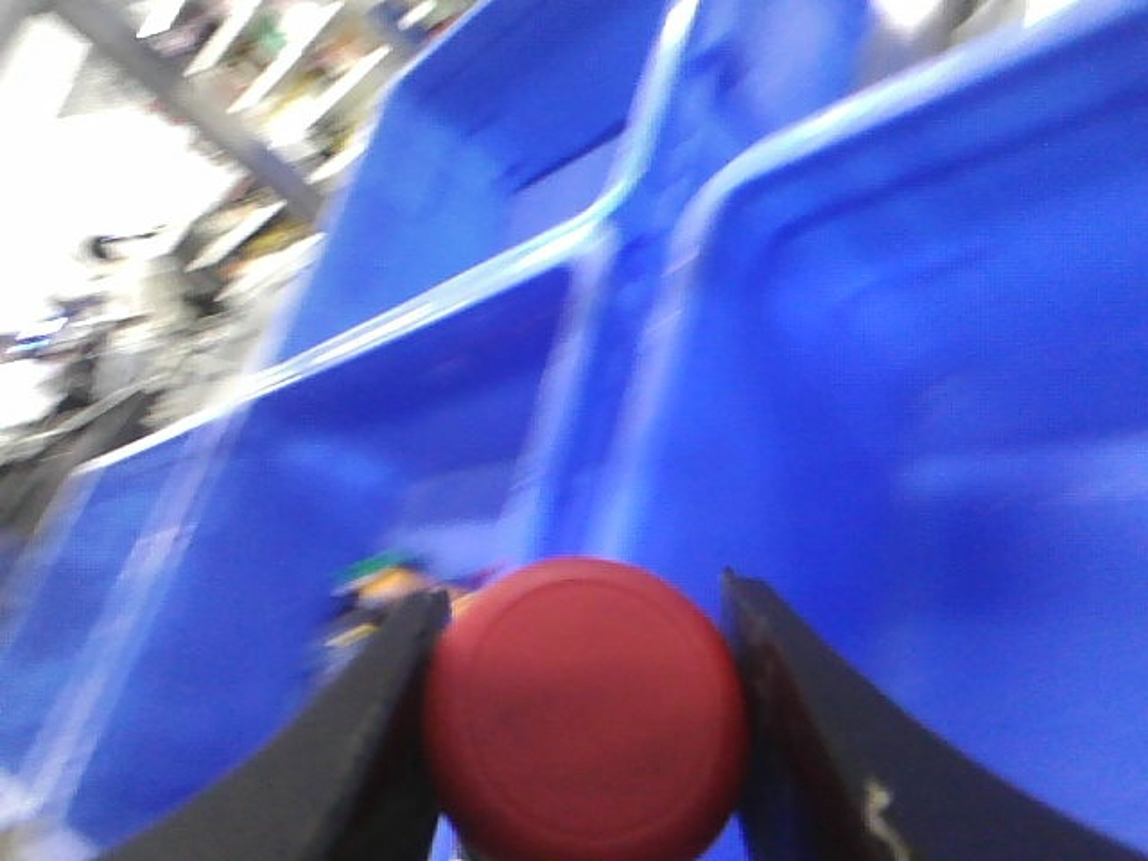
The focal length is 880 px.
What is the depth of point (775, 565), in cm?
33.8
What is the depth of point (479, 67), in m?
0.774
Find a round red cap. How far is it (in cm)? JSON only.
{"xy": [583, 709], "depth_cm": 9.9}
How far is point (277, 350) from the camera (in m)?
0.713
